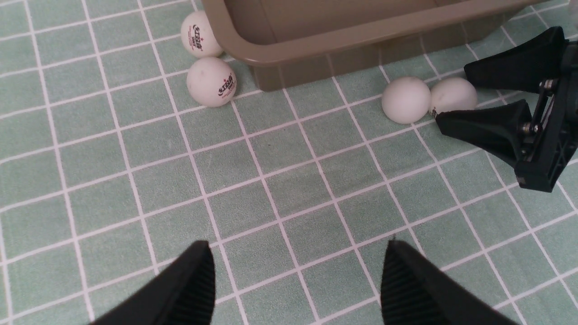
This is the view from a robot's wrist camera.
Tell me the width of the logo ball in the real world.
=> Around 4.1 cm.
Checking: how far is the logo ball from my camera right now?
=> Around 32.3 cm.
